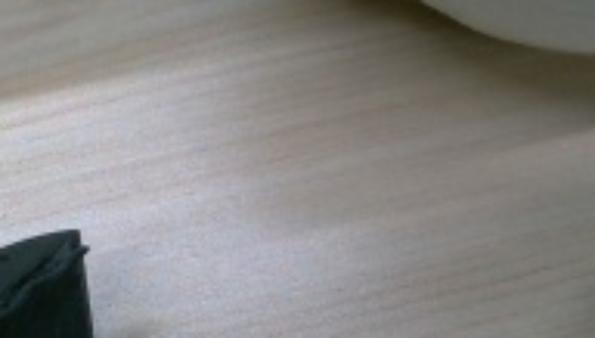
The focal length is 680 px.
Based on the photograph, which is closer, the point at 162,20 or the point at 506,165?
the point at 506,165

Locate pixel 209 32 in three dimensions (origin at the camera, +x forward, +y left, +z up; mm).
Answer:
(135, 17, 26)

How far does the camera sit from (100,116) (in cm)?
12.6

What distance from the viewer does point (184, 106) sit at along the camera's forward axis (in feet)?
0.414

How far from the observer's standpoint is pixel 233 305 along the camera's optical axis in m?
0.106

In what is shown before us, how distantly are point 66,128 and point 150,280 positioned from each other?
3.5 cm

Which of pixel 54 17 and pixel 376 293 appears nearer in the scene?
pixel 376 293

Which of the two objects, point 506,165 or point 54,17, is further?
point 54,17

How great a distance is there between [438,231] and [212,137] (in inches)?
1.70

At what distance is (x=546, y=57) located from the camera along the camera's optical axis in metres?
0.129

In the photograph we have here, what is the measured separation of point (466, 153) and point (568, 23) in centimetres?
3.3

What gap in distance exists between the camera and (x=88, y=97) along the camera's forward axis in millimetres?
128

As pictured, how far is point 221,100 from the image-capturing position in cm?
12.7

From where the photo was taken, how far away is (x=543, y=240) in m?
0.109

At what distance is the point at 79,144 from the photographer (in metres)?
0.123

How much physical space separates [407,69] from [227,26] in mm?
36

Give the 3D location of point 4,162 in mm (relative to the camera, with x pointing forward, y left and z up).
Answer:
(121, 51, 1)

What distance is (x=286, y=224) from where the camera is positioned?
11.3cm

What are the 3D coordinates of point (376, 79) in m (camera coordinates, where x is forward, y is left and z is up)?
(0.128, -0.015, 0.017)

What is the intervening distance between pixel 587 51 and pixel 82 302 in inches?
3.16

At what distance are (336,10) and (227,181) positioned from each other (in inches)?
1.72
